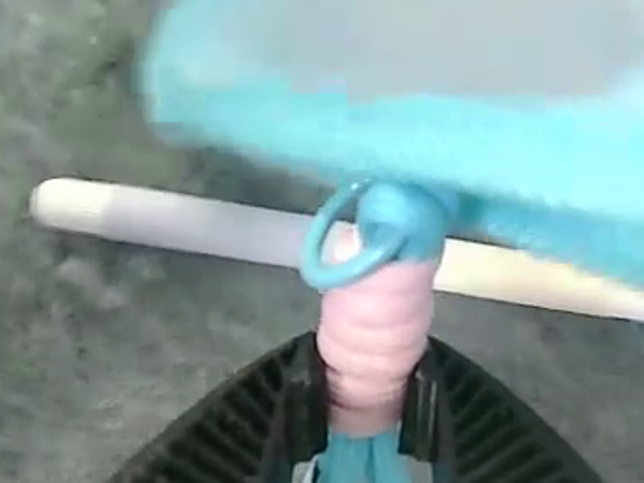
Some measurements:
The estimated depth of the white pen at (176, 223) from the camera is 18.0 centimetres.
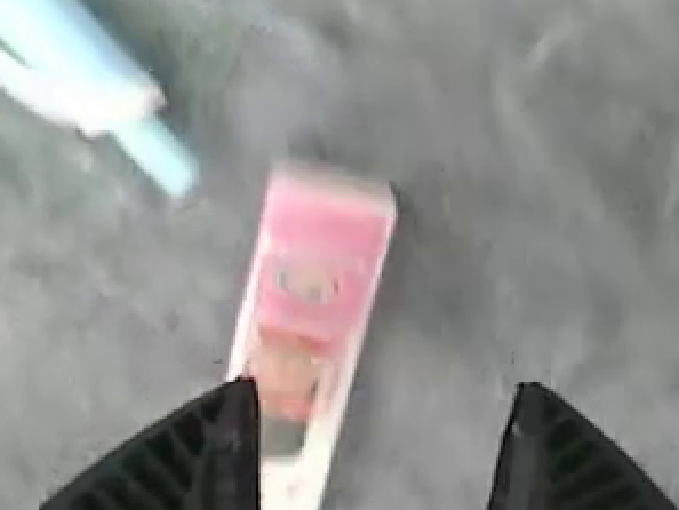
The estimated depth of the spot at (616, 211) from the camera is 14.0 centimetres.
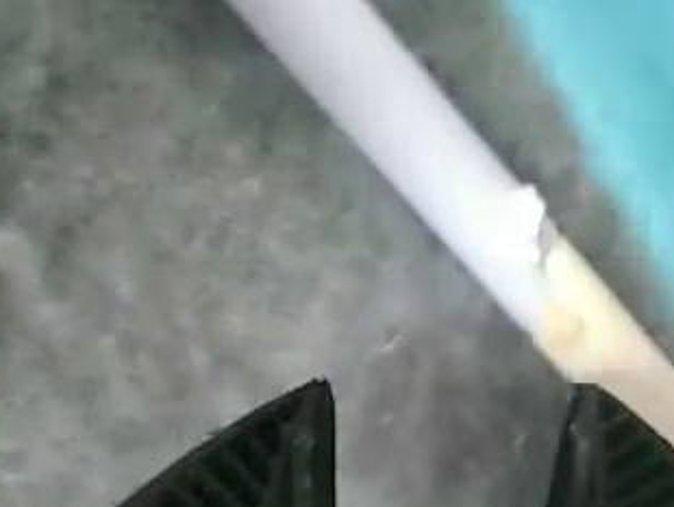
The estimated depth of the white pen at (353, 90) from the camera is 12.4 centimetres.
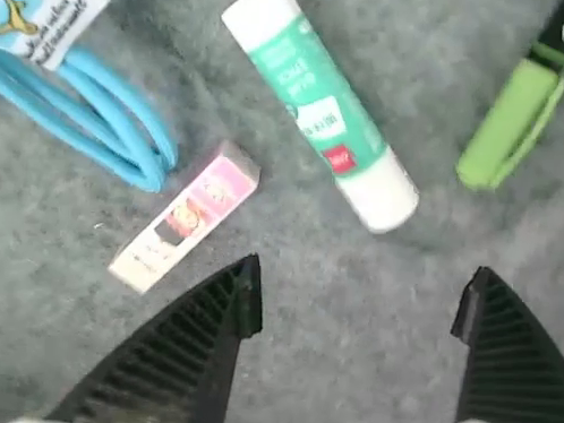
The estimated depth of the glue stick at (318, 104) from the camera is 14.6 centimetres.
